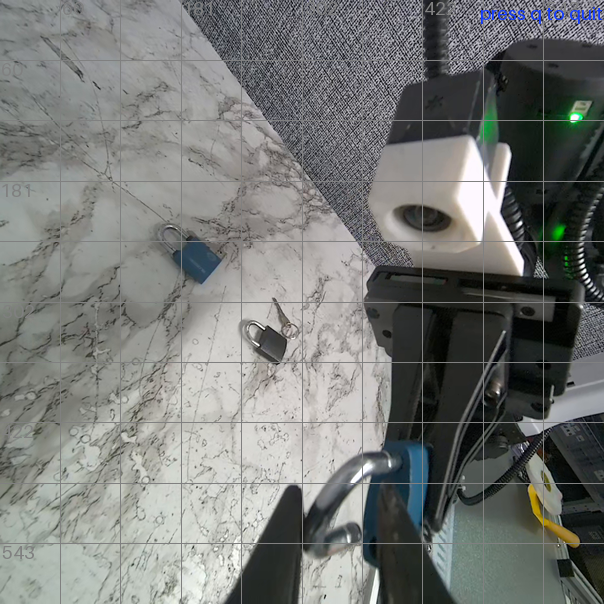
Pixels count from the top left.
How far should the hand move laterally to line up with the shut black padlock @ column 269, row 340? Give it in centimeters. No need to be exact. It comes to 7 cm to the left.
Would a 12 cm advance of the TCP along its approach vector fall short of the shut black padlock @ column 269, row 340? yep
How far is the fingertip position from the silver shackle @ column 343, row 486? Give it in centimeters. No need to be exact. About 1 cm from the silver shackle @ column 343, row 486.
